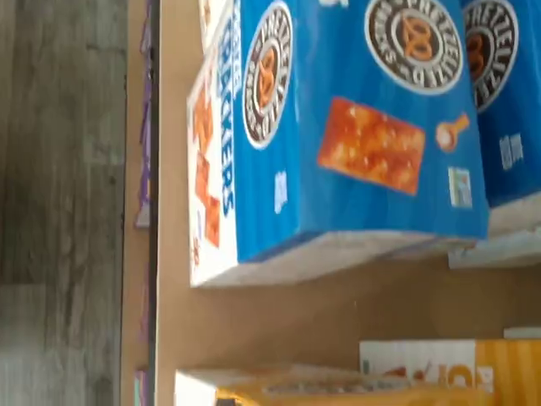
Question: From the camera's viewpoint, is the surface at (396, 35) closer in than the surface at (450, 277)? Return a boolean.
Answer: true

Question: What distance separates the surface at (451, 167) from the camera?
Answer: 0.171 meters

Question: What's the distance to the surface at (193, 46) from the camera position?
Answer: 0.396 meters

